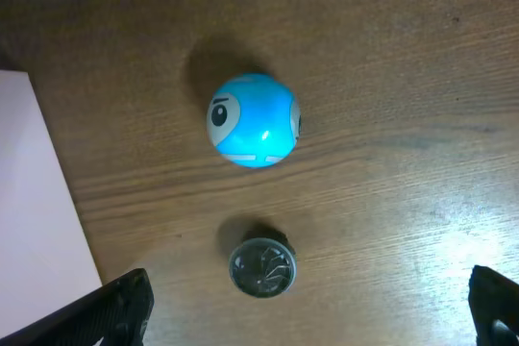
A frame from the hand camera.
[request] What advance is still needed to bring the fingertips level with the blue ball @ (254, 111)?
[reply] 0.105 meters
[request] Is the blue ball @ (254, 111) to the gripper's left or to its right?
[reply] left
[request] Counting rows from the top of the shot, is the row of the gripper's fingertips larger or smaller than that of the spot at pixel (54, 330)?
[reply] smaller
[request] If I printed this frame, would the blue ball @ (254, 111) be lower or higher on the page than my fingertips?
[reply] higher
